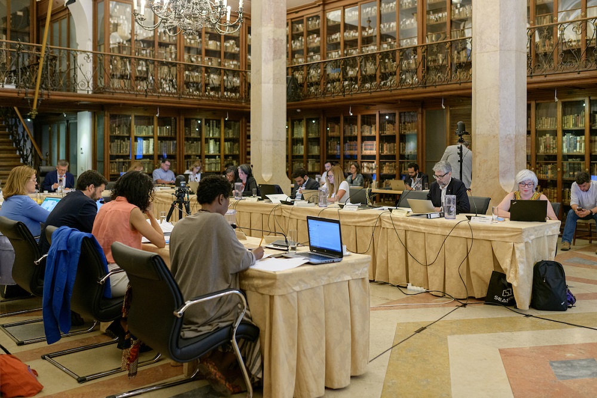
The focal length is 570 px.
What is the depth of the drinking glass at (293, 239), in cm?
402.3
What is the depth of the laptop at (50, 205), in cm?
650.8
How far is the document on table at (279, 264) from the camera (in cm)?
343.4
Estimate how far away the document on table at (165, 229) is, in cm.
503.9
